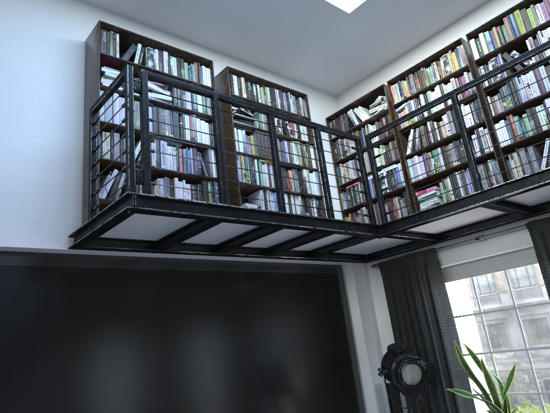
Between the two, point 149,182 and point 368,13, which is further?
point 368,13

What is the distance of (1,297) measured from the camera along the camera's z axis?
2.98m

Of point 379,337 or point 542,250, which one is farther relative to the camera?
point 379,337

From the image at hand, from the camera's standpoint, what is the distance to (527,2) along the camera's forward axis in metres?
4.03

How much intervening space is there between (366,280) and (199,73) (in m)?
2.77

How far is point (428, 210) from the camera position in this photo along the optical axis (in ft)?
12.1

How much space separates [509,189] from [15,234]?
3.28m

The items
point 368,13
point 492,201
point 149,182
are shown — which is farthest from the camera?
point 368,13

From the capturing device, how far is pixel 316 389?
14.3 ft

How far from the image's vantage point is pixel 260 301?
427 cm

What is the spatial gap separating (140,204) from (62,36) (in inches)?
74.8

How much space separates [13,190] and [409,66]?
13.1ft

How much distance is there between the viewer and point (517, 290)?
13.6ft

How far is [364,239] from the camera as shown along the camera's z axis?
4107mm

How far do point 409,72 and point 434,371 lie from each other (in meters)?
2.85

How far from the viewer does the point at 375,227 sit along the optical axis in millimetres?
4001

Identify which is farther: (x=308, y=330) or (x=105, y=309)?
(x=308, y=330)

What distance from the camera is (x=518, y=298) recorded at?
4135mm

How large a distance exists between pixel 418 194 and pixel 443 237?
47 centimetres

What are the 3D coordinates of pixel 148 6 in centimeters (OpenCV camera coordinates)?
(-109, -155, 409)

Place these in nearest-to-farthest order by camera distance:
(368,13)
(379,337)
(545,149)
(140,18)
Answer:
(545,149) → (140,18) → (368,13) → (379,337)

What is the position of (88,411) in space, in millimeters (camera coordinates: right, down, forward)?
(-1205, 1447, 3081)

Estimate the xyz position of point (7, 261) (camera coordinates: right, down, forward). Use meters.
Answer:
(-1.72, 0.47, 3.06)
